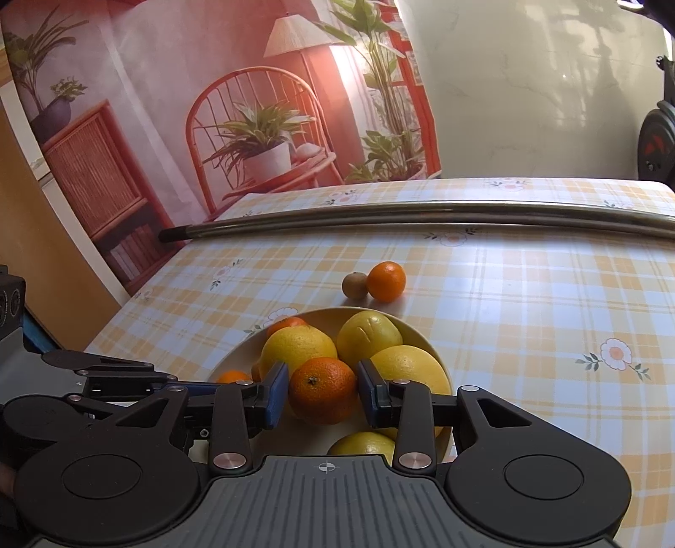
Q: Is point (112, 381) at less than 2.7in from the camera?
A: No.
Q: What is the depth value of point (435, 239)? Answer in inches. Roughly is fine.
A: Around 13in.
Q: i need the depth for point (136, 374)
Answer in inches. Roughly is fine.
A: Around 7in.
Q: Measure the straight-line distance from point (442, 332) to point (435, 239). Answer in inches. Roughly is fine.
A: Around 5in.
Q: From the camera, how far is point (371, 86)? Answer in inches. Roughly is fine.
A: Around 34in.
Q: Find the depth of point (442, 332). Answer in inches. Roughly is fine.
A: Around 10in.
